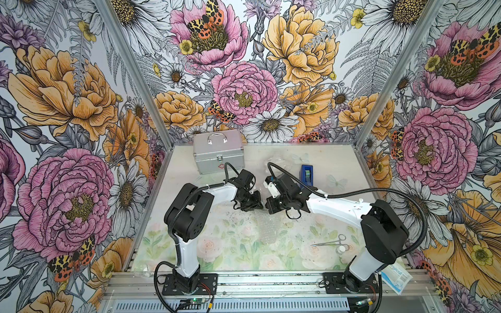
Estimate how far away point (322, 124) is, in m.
1.17
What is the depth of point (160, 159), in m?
1.18
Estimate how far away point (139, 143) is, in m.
0.96
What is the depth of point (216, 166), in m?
1.03
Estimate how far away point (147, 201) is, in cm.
103.6
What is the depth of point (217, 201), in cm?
62.0
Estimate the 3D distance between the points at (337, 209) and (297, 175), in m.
0.57
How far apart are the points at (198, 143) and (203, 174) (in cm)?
17.9
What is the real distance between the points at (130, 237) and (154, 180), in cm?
31.9
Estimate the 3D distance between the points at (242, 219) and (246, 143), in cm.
53.0
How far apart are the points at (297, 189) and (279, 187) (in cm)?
6.5
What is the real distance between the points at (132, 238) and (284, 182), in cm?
75.1
